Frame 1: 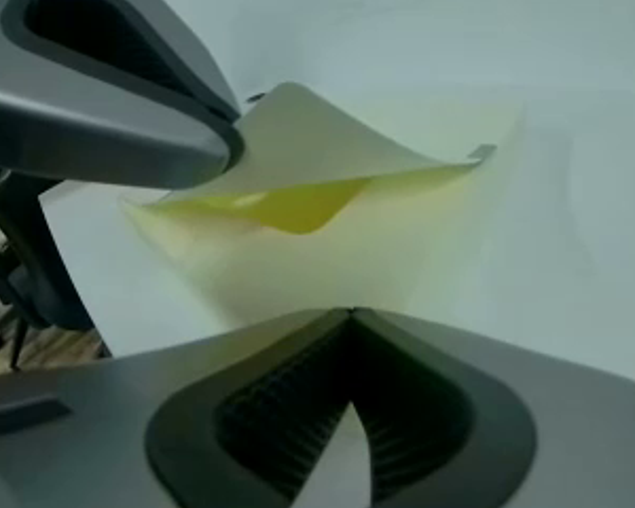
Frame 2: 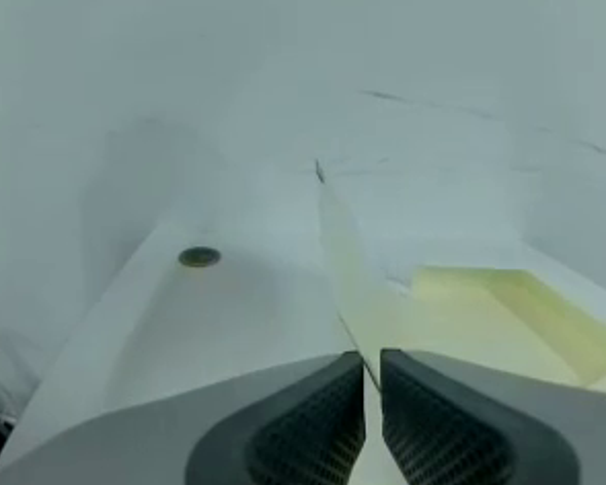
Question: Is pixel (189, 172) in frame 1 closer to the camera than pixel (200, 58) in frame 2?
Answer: yes

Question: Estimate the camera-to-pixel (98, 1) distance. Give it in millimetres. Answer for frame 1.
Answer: 81 millimeters

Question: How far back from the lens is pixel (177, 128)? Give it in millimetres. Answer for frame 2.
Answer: 544 millimeters

